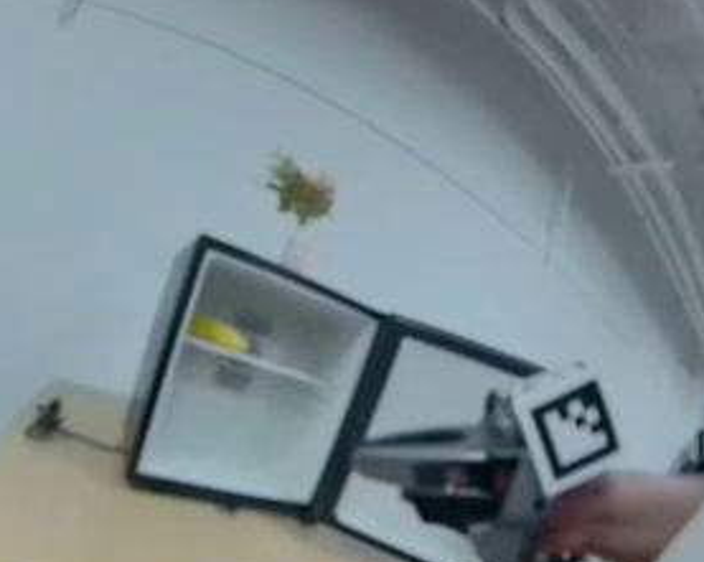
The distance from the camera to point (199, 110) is 137.8 centimeters.
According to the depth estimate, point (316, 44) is 167.0 centimeters from the camera.
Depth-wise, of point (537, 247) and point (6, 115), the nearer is point (6, 115).
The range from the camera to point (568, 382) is 24.8 centimeters.
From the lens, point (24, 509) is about 33.5 centimeters away.
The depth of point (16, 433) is 53.0 centimeters.
